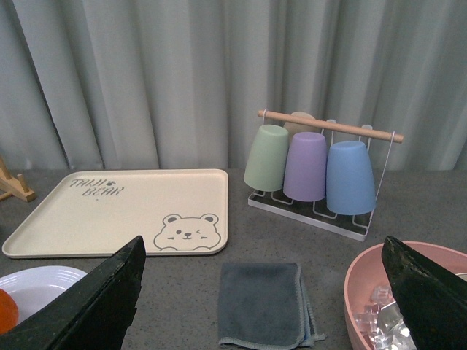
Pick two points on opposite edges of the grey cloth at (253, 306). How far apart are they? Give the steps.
Physical size ~ 12.2 cm
Opposite edges: (218, 306), (310, 306)
Apparent size = 310 - 218 = 92 px
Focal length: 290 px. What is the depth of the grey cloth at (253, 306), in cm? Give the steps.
Depth = focal length * physical size / apparent size = 290 * 12.2 / 92 = 38.5 cm
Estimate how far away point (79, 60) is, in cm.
61.3
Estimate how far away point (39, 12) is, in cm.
53.7
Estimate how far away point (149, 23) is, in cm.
57.0
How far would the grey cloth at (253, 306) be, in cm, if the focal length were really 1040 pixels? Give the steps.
Depth = focal length * physical size / apparent size = 1040 * 12.2 / 92 = 137.9 cm
